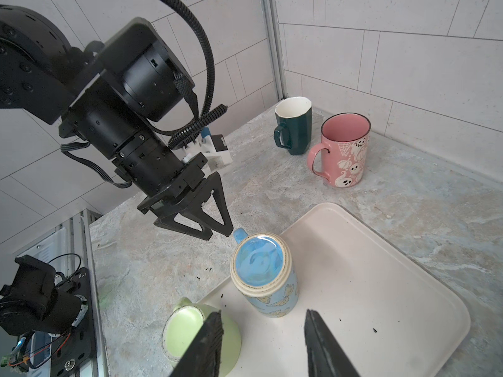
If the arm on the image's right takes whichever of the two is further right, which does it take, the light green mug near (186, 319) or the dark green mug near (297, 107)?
the dark green mug

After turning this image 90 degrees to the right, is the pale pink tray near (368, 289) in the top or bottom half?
bottom

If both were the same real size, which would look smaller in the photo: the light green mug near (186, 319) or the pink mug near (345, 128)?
the pink mug

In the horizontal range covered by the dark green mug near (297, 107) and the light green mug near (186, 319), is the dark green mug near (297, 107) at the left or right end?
right

